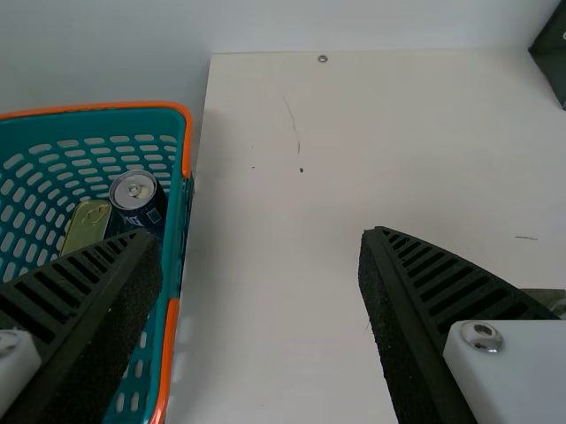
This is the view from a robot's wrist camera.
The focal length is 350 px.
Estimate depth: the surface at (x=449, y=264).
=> about 0.096 m
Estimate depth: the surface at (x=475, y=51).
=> about 0.520 m
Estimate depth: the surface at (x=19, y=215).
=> about 0.444 m
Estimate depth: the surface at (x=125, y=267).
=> about 0.095 m
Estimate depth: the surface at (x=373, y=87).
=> about 0.485 m
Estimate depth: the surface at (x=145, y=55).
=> about 0.528 m
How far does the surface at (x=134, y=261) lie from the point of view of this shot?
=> about 0.099 m
